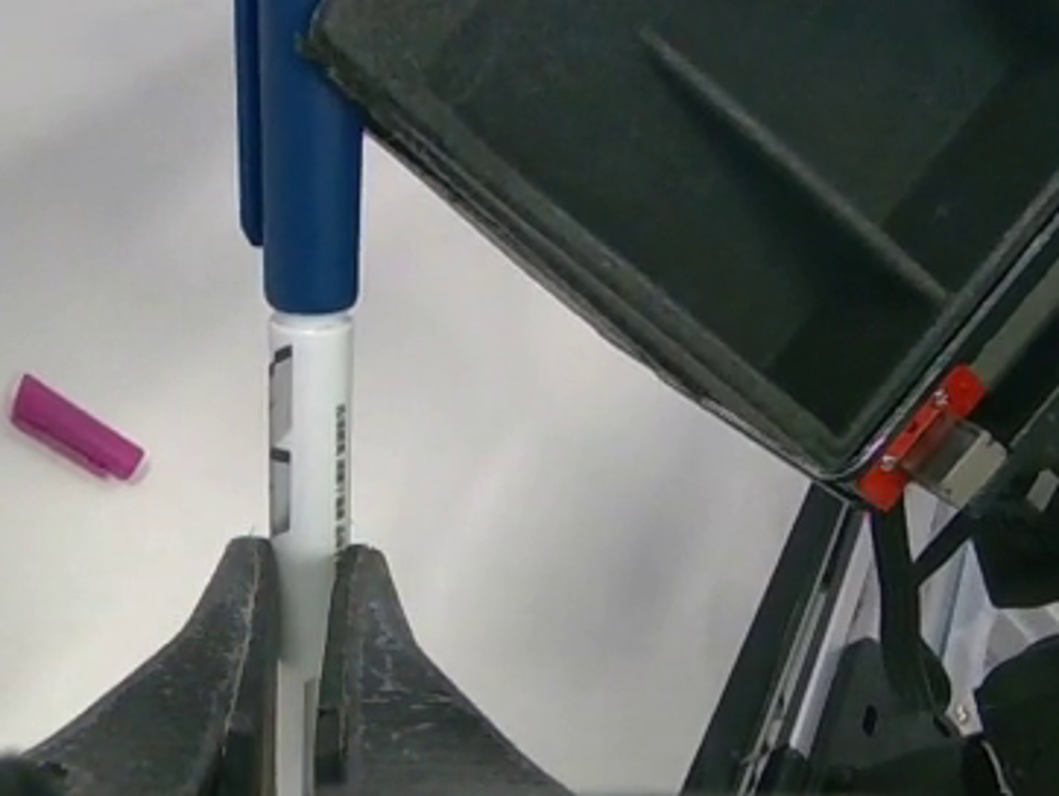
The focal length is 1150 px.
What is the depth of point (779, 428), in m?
0.134
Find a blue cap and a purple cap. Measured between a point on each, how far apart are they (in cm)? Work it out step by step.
Blue cap: at (299, 133), depth ~ 11.9 cm
Purple cap: at (48, 417), depth ~ 33.0 cm
Gap in the image plane ~ 8.8 cm
Depth gap = 33.0 - 11.9 = 21.1 cm
Straight-line distance = sqrt(gap in the image plane**2 + depth gap**2) = sqrt(8.8**2 + 21.1**2) = 22.9 cm
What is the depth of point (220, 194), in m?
0.429
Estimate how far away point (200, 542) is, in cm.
34.8
